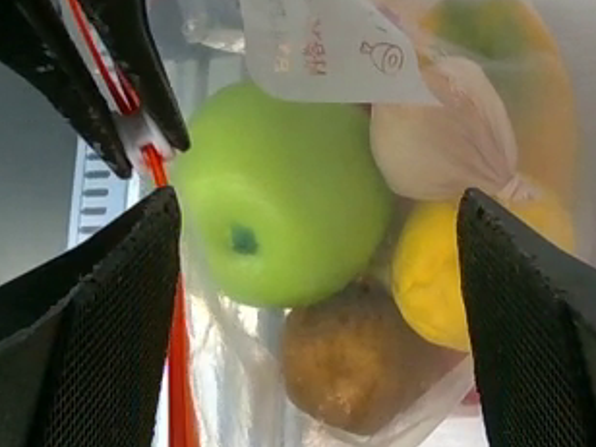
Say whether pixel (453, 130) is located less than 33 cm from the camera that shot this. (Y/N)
Y

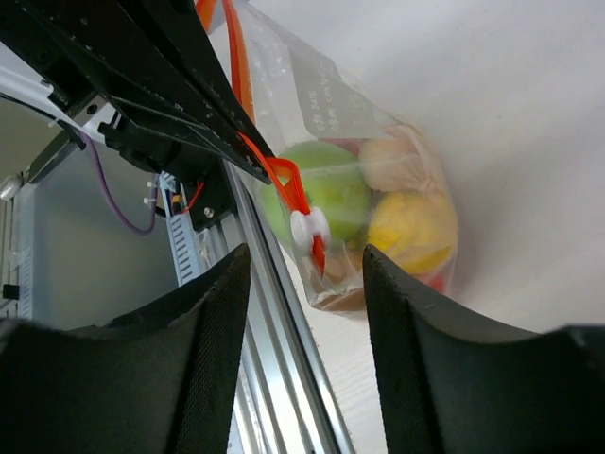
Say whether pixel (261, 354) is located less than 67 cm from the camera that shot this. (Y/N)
Y

